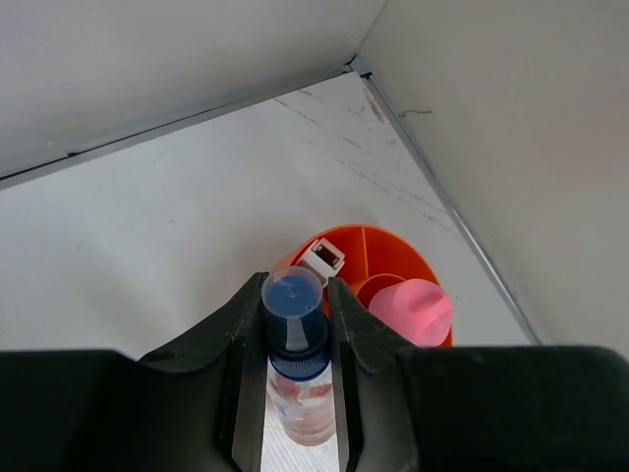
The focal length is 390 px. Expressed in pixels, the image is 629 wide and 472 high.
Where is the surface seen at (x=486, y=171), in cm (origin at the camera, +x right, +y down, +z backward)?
(19.9, -8.3, -45.3)

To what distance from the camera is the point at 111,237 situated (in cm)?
30.0

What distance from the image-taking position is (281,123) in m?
0.403

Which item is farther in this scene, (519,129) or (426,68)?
(426,68)

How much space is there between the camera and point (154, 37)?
290mm

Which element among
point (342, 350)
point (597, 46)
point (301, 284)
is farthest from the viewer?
point (597, 46)

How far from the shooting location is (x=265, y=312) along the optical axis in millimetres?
112

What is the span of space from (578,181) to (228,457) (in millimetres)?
427

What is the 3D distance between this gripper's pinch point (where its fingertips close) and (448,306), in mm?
113

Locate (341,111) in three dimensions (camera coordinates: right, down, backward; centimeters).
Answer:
(2.8, -15.1, -44.6)

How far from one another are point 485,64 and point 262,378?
1.345ft

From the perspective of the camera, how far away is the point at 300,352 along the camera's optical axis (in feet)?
0.390

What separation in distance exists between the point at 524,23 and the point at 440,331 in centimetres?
31.6

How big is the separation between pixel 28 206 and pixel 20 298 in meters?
0.068

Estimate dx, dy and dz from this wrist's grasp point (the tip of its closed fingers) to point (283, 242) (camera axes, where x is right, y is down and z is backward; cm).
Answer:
(-2.6, -1.5, -21.4)

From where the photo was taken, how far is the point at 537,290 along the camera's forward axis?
0.473 meters

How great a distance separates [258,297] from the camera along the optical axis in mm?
117

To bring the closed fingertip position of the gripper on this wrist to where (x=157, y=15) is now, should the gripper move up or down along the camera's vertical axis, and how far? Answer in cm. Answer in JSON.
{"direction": "up", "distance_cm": 17.8}

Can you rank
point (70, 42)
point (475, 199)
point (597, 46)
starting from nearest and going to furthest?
point (70, 42), point (597, 46), point (475, 199)

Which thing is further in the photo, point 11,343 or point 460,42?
point 460,42

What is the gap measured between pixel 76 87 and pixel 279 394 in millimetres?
279

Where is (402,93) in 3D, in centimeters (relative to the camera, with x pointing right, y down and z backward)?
(10.9, -18.9, -49.1)

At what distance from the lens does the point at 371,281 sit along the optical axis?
10.06 inches

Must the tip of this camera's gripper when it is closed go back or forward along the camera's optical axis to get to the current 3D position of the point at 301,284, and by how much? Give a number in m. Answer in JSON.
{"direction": "back", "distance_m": 0.035}

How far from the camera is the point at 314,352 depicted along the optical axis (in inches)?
4.71

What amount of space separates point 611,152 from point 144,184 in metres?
0.418
